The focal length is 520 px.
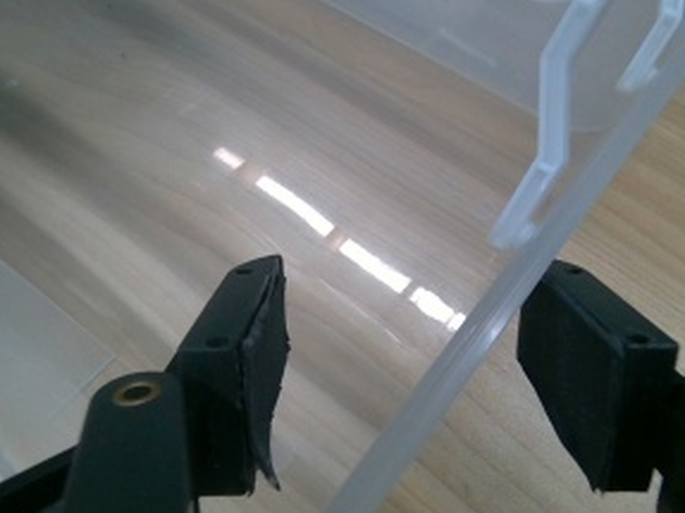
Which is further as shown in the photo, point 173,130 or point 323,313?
point 173,130

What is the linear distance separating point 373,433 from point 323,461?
1.8 cm

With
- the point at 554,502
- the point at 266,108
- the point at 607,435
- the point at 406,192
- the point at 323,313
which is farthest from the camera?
the point at 266,108

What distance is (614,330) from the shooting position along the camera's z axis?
0.228 feet

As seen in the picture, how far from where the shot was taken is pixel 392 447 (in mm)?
161

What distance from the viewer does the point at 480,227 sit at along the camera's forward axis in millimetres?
200

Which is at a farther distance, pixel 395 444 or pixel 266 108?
pixel 266 108

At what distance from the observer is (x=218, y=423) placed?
0.234 feet

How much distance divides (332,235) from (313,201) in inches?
0.69

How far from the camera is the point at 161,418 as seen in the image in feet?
0.204

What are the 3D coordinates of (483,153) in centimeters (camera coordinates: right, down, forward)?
(6.0, -4.3, 21.7)

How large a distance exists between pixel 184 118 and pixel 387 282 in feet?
0.394

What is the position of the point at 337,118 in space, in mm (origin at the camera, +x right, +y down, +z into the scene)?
(-2, -61, 230)

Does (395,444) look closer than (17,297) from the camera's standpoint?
Yes

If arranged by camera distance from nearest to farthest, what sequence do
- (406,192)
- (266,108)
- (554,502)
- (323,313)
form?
1. (554,502)
2. (323,313)
3. (406,192)
4. (266,108)

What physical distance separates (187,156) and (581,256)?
0.541ft

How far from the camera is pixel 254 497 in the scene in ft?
0.523

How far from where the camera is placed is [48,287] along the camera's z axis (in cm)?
19.6

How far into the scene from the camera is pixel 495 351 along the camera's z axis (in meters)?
0.177

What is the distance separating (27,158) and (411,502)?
20.6 centimetres

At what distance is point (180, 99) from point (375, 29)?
0.333 feet

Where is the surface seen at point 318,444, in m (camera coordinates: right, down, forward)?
(-0.007, 0.060, 0.165)

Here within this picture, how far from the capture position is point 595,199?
20.7cm
